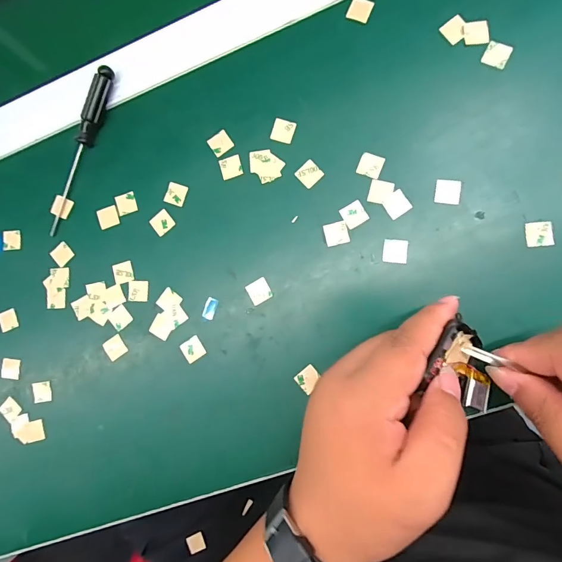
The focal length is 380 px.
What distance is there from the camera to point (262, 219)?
10.60 inches

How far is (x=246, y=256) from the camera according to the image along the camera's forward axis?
269 millimetres

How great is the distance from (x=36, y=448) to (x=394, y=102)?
14.46 inches

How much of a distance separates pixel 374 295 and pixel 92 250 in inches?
8.39

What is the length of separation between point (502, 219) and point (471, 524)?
197 mm

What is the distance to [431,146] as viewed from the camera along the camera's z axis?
0.253 m

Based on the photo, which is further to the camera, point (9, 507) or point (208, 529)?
point (208, 529)

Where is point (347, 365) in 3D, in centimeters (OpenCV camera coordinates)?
(3.5, 4.5, 20.0)

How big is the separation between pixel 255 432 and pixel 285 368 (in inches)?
1.92

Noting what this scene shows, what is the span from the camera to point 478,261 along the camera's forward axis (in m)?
0.246

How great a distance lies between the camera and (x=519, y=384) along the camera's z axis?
19.8 cm

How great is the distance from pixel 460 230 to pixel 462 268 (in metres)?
0.025

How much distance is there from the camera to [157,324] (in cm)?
27.7

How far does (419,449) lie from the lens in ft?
0.579

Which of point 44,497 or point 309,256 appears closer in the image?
point 309,256

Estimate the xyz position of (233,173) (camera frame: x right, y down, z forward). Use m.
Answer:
(-0.035, -0.078, 0.275)

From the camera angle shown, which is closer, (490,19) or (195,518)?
(490,19)

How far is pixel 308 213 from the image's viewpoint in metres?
0.265

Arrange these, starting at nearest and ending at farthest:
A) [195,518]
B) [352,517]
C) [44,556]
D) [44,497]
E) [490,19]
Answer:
[352,517] < [490,19] < [44,497] < [195,518] < [44,556]

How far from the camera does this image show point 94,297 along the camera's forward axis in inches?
11.26

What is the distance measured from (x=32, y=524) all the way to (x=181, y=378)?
0.546 ft

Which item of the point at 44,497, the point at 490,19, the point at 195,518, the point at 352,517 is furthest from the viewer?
the point at 195,518

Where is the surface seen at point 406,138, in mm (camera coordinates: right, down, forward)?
(85, -97, 256)
